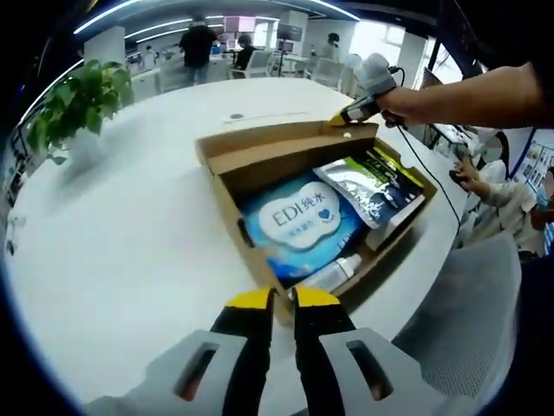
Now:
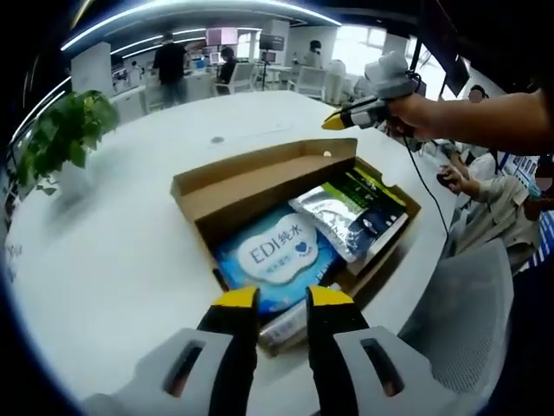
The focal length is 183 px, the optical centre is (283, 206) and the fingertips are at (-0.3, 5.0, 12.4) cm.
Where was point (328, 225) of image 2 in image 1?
[351, 193]
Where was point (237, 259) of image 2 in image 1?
[259, 220]
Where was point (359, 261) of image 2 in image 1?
[381, 231]
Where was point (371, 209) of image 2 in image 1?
[392, 185]
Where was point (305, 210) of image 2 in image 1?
[329, 178]
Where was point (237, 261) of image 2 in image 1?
[259, 222]
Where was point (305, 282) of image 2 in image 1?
[327, 249]
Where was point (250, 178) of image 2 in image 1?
[272, 148]
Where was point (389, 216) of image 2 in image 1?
[408, 194]
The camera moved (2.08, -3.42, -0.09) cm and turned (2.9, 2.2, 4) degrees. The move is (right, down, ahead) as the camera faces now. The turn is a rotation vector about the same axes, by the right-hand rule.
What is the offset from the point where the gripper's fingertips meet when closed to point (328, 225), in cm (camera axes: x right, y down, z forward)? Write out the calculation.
In image 1: (351, 193)
Lens distortion: small
Without the rotation = (351, 193) rotated by (-2.9, -2.2, -4) degrees = (342, 198)
Parallax in y = 198 − 225 = -27 px
Pixels from centre = 198 − 206 = -8 px
Depth = (focal length × move down − pixels from centre × move ahead) / parallax = (183 × (-3.42) − (-8) × (-0.09)) / (-27) = (-625.86 − 0.72) / (-27) = -626.58 / (-27) = 23.2 cm
Right of the camera = (x − centre x) × depth / focal length = (328 − 283) × 23.2 / 183 = 5.7 cm
Down from the camera = (y − centre y) × depth / focal length = (225 − 206) × 23.2 / 183 = 2.4 cm
From the fingertips = (right, down, depth) − fingertips = (5.7, 2.4, 23.2) − (-0.3, 5.0, 12.4) = (6.0, -2.6, 10.8) cm
If I closed now, would that point be between the fingertips? no
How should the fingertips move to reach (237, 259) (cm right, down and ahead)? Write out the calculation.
In image 1: (259, 220)
Lens distortion: too large to triangulate
Depth ≈ 21.4 cm
Right of the camera ≈ -5.7 cm
Down from the camera ≈ 6.5 cm
From the fingertips = (right, down, depth) − fingertips = (-5.7, 6.5, 21.4) − (-0.3, 5.0, 12.4) = (-5.4, 1.5, 9.0) cm
If I closed now, would that point be between the fingertips? no
